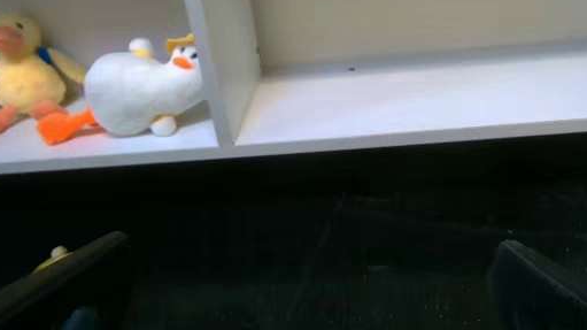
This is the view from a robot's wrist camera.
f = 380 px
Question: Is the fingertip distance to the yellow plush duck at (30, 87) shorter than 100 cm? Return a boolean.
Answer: True

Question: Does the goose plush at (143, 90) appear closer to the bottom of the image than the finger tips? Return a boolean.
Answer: False

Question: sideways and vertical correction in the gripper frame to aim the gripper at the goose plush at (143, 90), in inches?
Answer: 6.0 in left / 2.1 in down

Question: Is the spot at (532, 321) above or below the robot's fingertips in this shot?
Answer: Below

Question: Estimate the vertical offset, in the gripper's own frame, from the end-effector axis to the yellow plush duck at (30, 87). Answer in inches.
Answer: 3.2 in down

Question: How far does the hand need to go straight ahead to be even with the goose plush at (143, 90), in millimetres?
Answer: 229 mm

